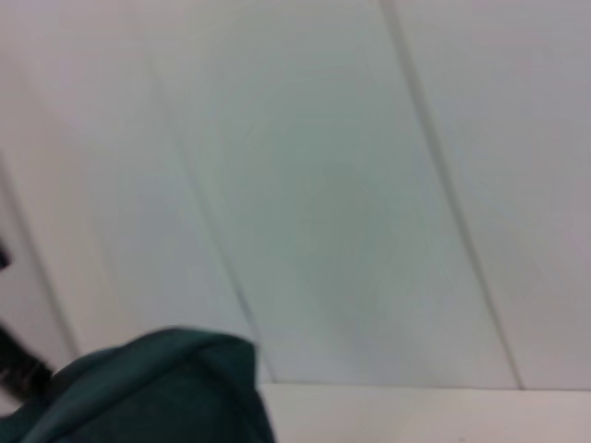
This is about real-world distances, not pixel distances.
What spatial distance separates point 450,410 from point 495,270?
140 mm

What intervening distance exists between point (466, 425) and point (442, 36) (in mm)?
327

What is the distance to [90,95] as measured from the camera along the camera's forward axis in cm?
83.0

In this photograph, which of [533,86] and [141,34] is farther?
[141,34]

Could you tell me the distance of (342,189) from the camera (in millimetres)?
563

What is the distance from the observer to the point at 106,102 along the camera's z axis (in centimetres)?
81.0

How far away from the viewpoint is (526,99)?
418 mm

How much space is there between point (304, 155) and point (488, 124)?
0.201 metres

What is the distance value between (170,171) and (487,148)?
18.02 inches

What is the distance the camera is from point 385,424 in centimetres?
53.8

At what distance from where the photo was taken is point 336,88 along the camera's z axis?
1.711 feet

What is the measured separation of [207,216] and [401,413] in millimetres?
361

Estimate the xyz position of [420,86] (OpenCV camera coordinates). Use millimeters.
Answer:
(99, -115, 466)

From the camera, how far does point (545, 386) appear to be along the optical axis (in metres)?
0.496

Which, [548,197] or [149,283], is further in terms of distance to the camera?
[149,283]

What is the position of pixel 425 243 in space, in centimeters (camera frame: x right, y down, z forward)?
(11.5, 1.7, 51.8)

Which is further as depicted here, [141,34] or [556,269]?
[141,34]

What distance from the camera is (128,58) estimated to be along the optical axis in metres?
0.741

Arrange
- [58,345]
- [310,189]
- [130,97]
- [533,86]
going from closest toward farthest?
[533,86] < [310,189] < [130,97] < [58,345]

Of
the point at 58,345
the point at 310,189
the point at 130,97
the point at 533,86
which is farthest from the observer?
the point at 58,345

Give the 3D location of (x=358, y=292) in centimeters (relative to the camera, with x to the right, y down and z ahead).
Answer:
(6.2, 7.3, 60.0)

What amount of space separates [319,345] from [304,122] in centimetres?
27.6

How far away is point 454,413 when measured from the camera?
515 millimetres
